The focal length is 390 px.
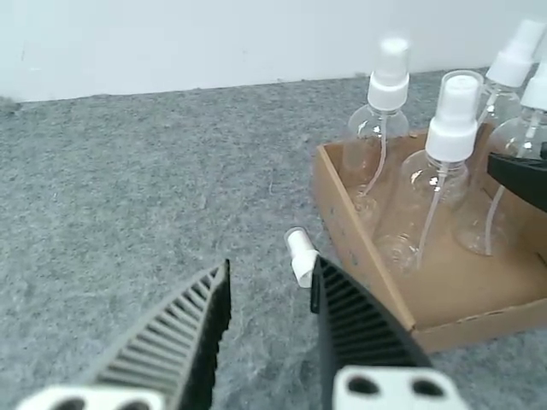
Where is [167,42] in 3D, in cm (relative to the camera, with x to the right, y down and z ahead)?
(-13.3, -20.8, 48.7)

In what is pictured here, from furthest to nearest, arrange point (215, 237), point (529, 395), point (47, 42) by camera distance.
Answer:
1. point (47, 42)
2. point (215, 237)
3. point (529, 395)

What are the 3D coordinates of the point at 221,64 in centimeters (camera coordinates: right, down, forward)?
(-6.8, -19.1, 51.6)

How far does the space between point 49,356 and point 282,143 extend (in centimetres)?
29.0

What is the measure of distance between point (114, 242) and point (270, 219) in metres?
0.139

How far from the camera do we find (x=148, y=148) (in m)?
0.420

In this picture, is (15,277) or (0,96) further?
(0,96)

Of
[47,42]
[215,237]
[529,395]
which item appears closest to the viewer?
[529,395]

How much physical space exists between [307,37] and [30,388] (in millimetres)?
470

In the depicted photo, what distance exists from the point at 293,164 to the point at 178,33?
0.233m

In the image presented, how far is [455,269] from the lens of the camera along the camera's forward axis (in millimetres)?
314

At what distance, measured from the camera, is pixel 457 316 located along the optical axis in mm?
286

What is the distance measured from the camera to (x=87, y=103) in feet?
1.575

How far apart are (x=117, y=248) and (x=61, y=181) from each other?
0.114m

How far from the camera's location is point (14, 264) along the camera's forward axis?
32.6 cm

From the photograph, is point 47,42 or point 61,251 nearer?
point 61,251

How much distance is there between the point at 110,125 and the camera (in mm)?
449

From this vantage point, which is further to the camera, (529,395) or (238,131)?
(238,131)

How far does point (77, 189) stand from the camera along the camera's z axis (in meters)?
0.384

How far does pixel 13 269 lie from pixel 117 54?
29.7 centimetres

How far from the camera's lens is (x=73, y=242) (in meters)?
0.342

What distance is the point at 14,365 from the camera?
272 mm

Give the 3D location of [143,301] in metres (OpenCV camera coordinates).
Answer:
(-0.101, 0.074, 0.301)
